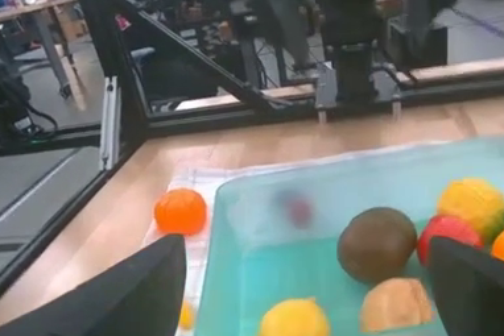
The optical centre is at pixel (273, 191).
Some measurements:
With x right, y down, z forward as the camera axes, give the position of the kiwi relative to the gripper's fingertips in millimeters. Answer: (63, 21, 188)
